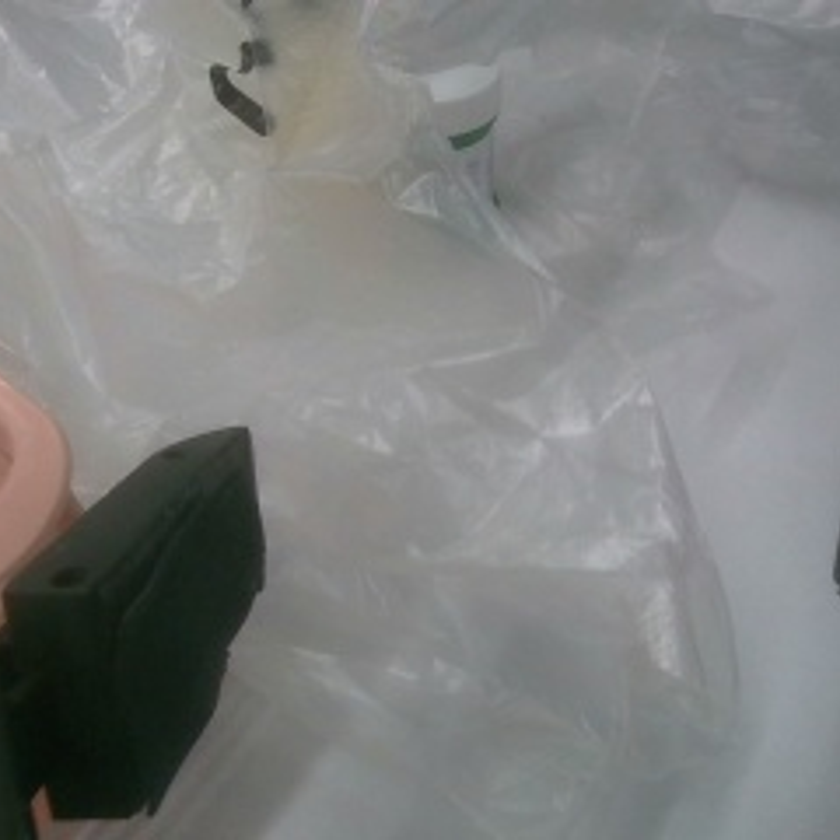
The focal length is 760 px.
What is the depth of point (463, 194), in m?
0.250
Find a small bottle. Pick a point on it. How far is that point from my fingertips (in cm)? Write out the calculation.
Where the fingertips would meet: at (541, 471), depth ≈ 11.4 cm
Small bottle: at (463, 85), depth ≈ 22.9 cm
Ahead = object depth - fingertip depth = 22.9 - 11.4 = 11.5 cm
Right of the fingertips ≈ -1.4 cm
Down from the fingertips ≈ -10.9 cm
Straight-line distance = sqrt(ahead^2 + right^2 + down^2) = sqrt(11.5^2 + (-1.4)^2 + (-10.9)^2) = 15.9 cm
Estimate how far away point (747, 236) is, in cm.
26.0
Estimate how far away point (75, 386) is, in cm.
21.3
